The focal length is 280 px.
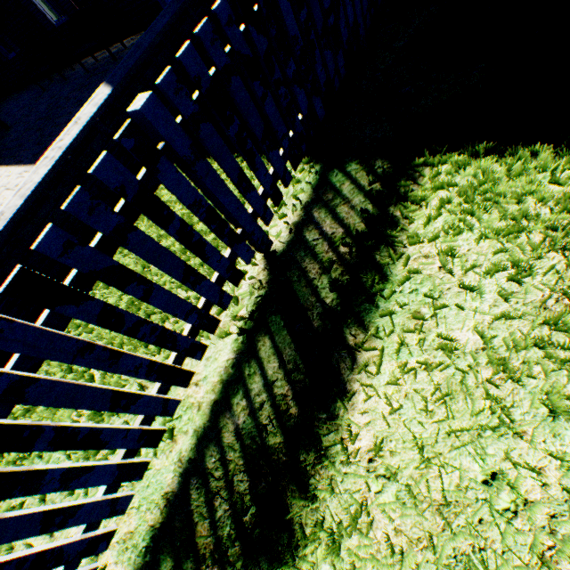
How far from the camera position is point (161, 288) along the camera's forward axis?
1713 millimetres

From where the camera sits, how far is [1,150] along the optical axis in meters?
9.31

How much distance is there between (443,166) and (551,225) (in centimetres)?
84

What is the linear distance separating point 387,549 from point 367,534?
11cm

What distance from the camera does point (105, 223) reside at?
1.39 m

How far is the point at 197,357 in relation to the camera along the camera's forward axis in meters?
2.07

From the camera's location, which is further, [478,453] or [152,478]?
[152,478]

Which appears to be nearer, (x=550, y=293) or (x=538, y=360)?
(x=538, y=360)

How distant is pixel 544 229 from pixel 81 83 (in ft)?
38.9

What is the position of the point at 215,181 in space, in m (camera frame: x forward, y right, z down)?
(1.88, -0.46, -0.69)

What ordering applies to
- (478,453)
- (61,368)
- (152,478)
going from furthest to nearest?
1. (61,368)
2. (152,478)
3. (478,453)

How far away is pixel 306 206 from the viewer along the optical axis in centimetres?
258

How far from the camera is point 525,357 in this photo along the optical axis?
4.81 feet

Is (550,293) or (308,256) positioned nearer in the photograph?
(550,293)

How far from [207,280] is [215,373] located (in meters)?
0.75

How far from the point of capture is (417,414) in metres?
1.56

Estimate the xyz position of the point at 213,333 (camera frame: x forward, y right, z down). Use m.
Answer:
(2.16, -0.54, 0.37)

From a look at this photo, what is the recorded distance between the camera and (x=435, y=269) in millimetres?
1858

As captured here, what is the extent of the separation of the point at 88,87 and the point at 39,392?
32.7ft

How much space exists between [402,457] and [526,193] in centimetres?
177

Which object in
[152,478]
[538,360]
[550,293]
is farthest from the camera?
[152,478]

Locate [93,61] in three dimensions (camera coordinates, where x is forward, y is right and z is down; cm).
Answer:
(936, -630, -736)

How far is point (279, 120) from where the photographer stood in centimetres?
227
